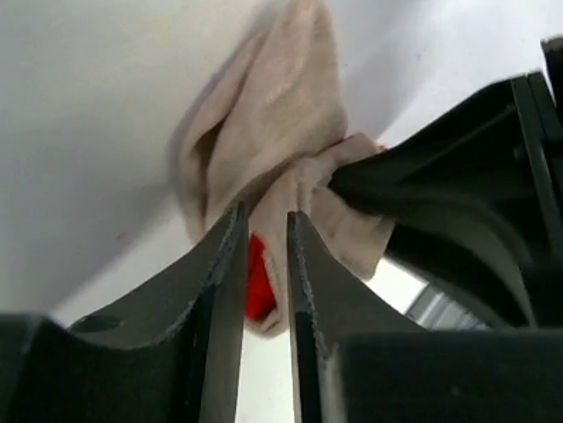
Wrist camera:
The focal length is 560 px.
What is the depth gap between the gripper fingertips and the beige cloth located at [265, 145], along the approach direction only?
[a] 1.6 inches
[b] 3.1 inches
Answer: [a]
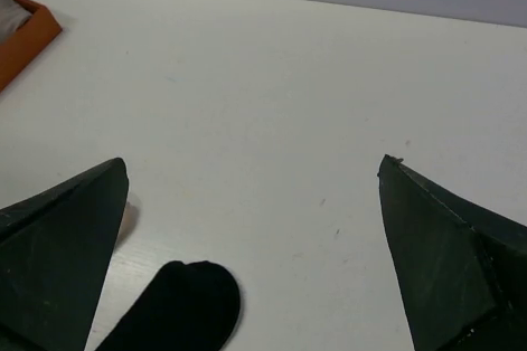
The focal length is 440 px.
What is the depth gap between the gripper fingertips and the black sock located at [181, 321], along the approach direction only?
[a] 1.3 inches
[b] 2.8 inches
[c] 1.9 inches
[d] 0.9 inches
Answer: [a]
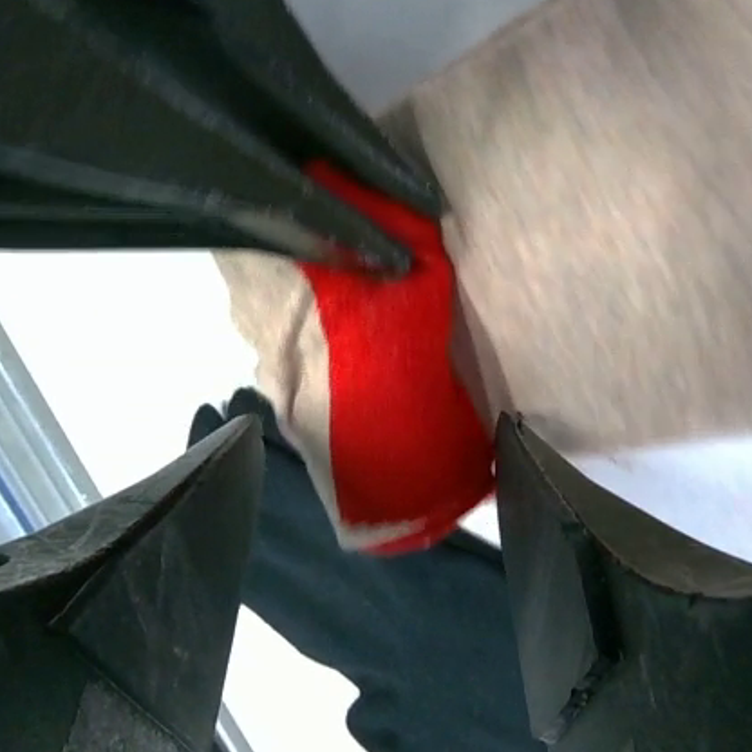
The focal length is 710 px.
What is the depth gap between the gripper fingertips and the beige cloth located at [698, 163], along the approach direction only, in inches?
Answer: 0.4 inches
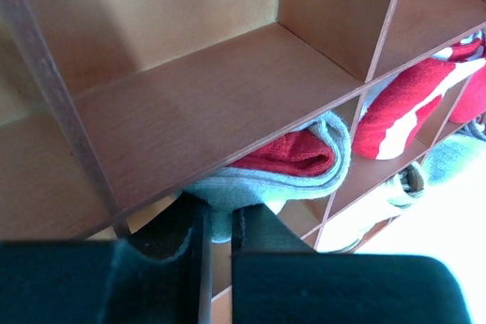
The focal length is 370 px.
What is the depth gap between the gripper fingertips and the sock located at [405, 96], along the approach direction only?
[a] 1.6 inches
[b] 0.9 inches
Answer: [b]
